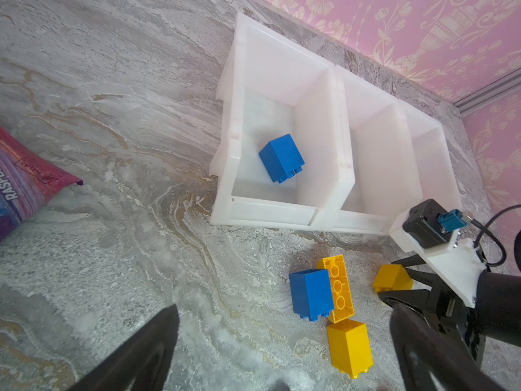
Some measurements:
[request] Would a gripper entering from the left border of the photo reach the yellow cube located at <348, 340> sooner than one entering from the right border? Format: JSON
[reply] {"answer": "no"}
[request] If an object sitting exactly at the photo's centre swapped places with the yellow cube located at <348, 340>, which way would the yellow cube located at <348, 340> move, right or left? Format: JSON
[reply] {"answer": "left"}
